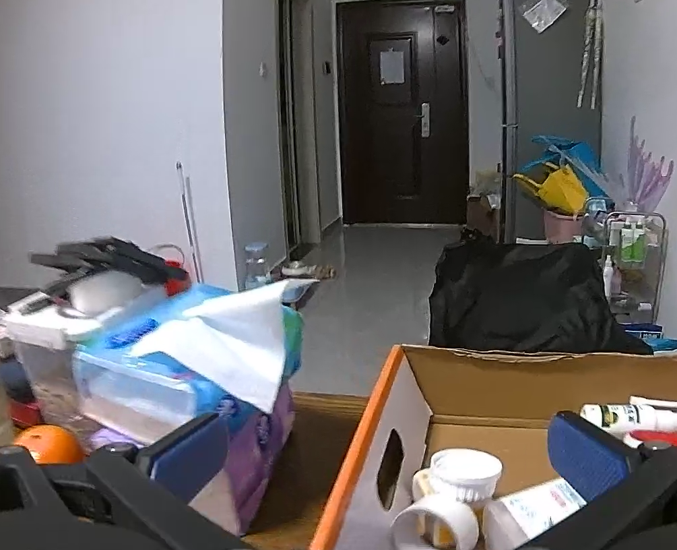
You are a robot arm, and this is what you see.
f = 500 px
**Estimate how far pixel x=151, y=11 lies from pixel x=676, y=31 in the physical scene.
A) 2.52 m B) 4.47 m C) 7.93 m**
A

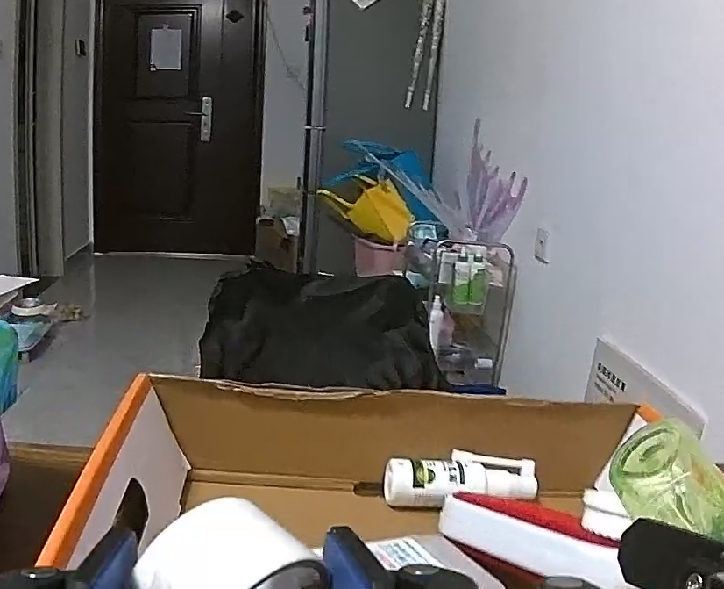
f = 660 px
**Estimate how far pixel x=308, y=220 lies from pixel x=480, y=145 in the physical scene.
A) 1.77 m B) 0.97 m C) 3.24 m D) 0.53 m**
B

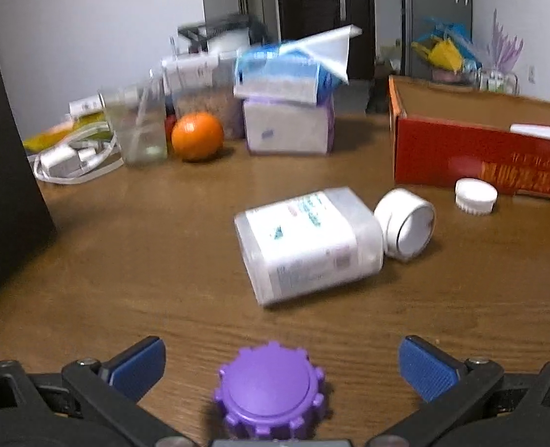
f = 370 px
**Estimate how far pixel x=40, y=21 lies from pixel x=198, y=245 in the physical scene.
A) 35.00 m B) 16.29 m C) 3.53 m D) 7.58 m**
C

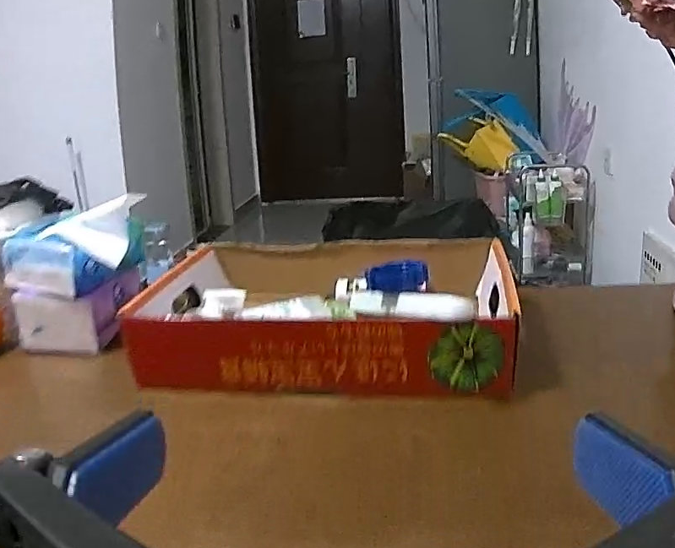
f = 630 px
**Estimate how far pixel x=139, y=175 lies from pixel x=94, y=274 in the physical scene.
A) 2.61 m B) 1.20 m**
A

